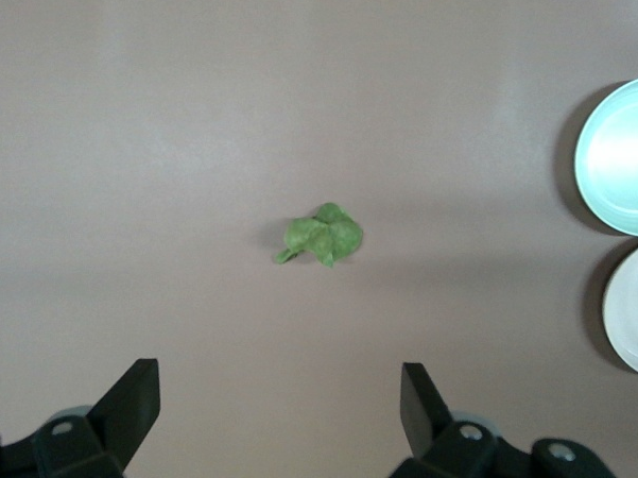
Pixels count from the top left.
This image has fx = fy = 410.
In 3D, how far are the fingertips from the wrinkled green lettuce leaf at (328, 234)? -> around 0.361 m
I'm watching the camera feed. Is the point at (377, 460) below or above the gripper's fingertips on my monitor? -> below
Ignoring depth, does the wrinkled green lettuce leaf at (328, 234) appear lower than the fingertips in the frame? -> no
